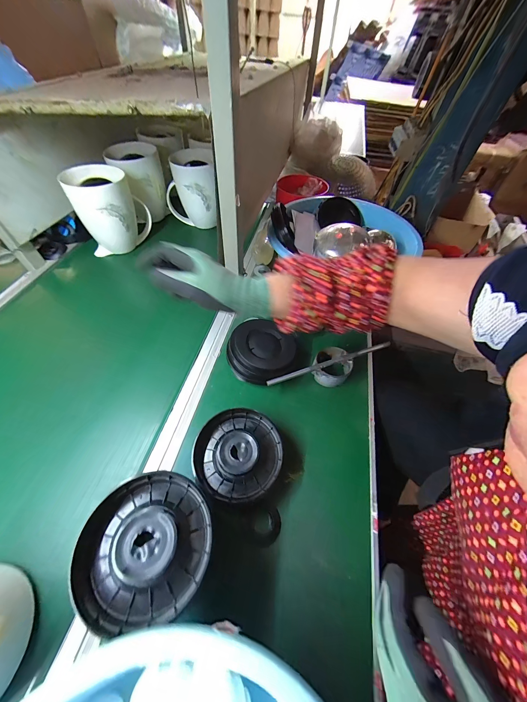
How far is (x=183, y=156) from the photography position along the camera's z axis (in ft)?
2.792

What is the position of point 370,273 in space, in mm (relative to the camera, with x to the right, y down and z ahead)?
(136, -98, 317)

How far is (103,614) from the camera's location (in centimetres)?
25.0

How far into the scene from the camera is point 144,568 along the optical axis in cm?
25.9

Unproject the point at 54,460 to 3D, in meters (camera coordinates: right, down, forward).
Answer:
(-0.544, 0.285, 0.653)

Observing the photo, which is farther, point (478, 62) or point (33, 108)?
point (33, 108)

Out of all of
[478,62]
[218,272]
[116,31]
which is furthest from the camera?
[116,31]

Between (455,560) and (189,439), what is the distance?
0.480 m

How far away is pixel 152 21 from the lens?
1.425 metres

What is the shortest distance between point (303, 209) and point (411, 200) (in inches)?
13.91

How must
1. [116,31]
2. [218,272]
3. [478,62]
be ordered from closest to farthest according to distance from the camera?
[218,272], [478,62], [116,31]

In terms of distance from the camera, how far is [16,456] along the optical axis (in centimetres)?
60.6

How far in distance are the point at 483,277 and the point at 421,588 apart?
1.789ft

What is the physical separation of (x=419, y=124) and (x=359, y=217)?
247 mm

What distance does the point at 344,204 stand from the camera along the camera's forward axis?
0.785 meters

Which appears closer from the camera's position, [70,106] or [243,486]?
[243,486]

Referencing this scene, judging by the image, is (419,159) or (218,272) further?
(419,159)

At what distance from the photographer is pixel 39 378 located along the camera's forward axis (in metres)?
0.703

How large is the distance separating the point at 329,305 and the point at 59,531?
750mm

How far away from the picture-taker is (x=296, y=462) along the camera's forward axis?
455 millimetres

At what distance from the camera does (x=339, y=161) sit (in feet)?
3.591

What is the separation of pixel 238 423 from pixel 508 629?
358mm

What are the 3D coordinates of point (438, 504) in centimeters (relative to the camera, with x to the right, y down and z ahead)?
(32.1, 28.2, 45.9)
